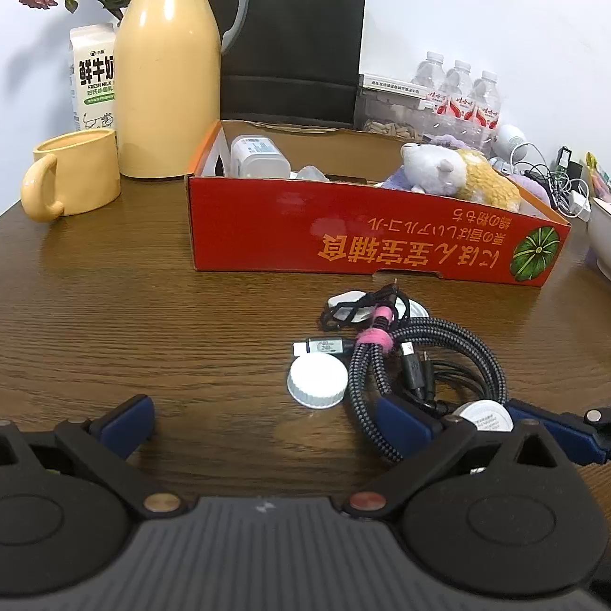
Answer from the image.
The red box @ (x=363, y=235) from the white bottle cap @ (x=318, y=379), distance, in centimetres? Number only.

11.4

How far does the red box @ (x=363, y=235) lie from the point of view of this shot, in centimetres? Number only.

23.0

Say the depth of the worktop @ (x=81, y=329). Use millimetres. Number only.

197

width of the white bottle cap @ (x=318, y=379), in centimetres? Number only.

2.9

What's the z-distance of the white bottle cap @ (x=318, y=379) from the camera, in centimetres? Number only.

16.7

